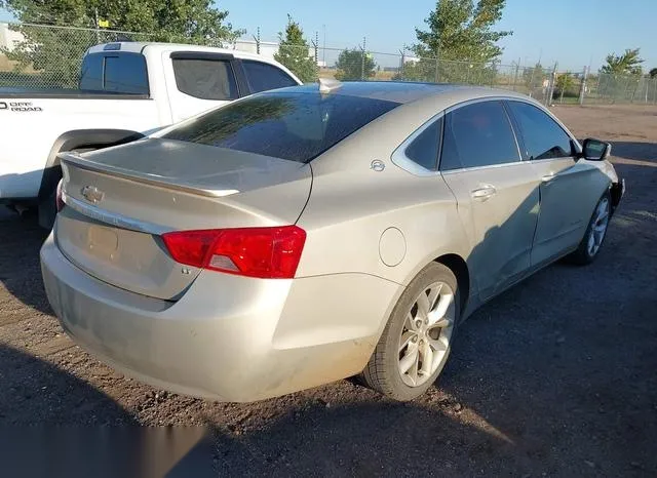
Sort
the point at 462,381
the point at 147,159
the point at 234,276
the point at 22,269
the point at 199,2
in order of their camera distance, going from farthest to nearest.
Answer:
the point at 199,2
the point at 22,269
the point at 462,381
the point at 147,159
the point at 234,276

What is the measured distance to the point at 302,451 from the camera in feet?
8.44

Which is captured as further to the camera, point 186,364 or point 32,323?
point 32,323

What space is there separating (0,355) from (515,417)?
298 cm

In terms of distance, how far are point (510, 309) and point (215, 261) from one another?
280cm

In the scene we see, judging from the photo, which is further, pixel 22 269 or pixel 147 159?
pixel 22 269

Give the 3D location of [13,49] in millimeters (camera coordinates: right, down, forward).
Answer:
(-6871, -4136, 12070)

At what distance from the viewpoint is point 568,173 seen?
437 centimetres

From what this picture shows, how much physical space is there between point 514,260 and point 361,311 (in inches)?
68.1

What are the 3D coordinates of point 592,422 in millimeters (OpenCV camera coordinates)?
(1378, 955, 2881)

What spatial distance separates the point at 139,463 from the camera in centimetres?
251

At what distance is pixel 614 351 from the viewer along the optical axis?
12.0 feet

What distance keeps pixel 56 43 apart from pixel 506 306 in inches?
463

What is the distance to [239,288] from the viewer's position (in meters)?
2.16

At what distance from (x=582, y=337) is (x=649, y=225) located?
3.79 meters

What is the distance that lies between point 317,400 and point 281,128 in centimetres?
151

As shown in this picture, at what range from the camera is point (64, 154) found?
9.74ft

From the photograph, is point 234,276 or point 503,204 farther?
point 503,204

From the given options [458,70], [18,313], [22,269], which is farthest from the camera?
[458,70]

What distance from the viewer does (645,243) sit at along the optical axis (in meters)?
6.02

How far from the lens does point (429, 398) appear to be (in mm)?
3059

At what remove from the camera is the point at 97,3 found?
14367 mm

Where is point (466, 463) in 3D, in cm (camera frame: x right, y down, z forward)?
(64, 103, 254)
